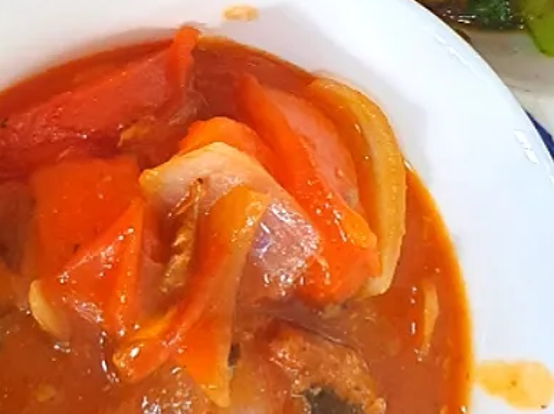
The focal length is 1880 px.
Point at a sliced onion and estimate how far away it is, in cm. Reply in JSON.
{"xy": [371, 170], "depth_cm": 39.1}
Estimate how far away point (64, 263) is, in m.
0.36
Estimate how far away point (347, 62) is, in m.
0.39
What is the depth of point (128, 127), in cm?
38.0
